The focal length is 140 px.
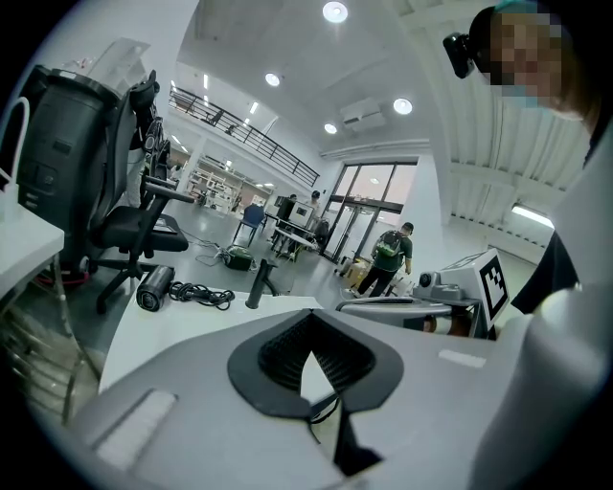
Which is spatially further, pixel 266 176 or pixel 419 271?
pixel 266 176

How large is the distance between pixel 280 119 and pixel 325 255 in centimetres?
583.7

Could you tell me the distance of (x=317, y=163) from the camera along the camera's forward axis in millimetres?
6280

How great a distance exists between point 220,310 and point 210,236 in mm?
2232

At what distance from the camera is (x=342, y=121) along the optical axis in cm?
418.2

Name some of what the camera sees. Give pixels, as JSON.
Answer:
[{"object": "hair dryer", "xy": [154, 288]}]

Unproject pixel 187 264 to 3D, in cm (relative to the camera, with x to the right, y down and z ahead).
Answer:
(-118.5, 23.0, 116.0)

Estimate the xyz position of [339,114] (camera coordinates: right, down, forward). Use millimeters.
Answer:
(1058, -4348, 3938)

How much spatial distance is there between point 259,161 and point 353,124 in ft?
12.039

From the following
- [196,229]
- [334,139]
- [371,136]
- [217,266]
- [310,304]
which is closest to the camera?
[310,304]

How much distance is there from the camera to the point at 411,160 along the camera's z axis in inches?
147.37

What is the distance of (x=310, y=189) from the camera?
6387 mm

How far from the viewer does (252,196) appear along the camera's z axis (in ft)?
17.285

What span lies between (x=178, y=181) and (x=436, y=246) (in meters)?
7.367

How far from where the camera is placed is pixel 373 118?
137.80 inches

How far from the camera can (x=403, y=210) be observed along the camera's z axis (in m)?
3.522

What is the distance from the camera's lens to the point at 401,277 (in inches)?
114.53

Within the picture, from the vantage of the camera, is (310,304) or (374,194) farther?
(374,194)
